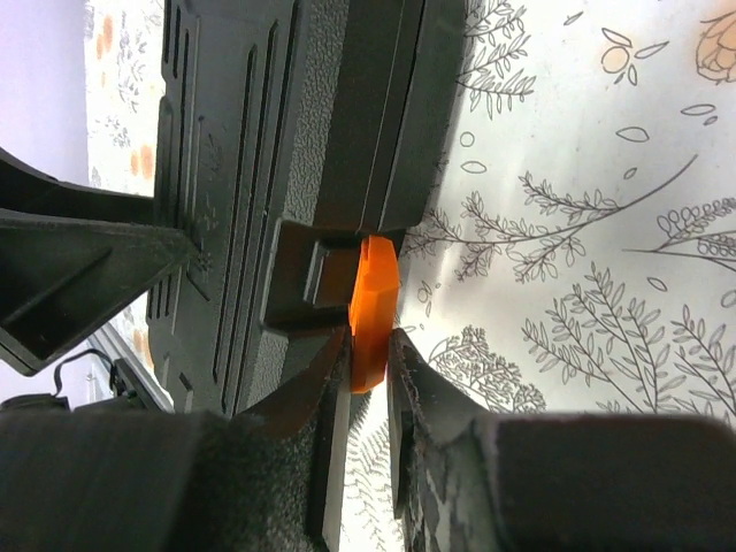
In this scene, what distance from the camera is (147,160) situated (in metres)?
0.440

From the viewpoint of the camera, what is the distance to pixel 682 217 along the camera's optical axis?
125mm

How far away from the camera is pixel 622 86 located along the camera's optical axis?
13.2 cm

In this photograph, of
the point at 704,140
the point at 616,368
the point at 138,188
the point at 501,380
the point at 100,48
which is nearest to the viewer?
the point at 704,140

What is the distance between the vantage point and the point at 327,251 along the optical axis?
6.12 inches

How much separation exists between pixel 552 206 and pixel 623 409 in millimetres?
69

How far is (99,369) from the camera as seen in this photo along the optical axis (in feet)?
2.248

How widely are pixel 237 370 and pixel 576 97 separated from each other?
6.48 inches

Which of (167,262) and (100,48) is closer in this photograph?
(167,262)

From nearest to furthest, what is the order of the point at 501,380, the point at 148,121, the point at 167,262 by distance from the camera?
the point at 501,380 → the point at 167,262 → the point at 148,121

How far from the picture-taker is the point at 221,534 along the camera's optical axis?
0.033 meters

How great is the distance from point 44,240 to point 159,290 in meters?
0.078

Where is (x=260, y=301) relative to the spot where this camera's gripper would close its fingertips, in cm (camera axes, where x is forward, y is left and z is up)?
(1.8, 4.1, 1.1)

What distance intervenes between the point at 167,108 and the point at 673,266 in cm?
23.1

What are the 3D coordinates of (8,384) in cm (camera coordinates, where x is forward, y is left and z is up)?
(67.8, 55.4, -15.8)

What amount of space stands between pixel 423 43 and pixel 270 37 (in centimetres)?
5.1

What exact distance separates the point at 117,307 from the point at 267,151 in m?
0.111

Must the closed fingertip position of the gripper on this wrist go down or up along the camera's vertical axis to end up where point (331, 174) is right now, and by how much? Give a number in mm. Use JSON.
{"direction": "up", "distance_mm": 53}

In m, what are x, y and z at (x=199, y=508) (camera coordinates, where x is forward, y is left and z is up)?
(0.030, 0.012, -0.015)

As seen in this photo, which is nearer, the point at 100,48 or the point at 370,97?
the point at 370,97

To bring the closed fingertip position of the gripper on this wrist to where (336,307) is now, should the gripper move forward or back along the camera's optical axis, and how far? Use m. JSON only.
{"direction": "forward", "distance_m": 0.028}

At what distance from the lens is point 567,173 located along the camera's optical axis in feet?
0.481

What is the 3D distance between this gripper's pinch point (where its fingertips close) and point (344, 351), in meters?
0.028

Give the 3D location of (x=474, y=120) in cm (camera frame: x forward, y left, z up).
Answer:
(17.0, -3.9, 6.1)

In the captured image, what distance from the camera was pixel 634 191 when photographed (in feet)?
0.436

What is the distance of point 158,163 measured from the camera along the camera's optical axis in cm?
24.5

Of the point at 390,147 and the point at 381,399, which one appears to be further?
the point at 381,399
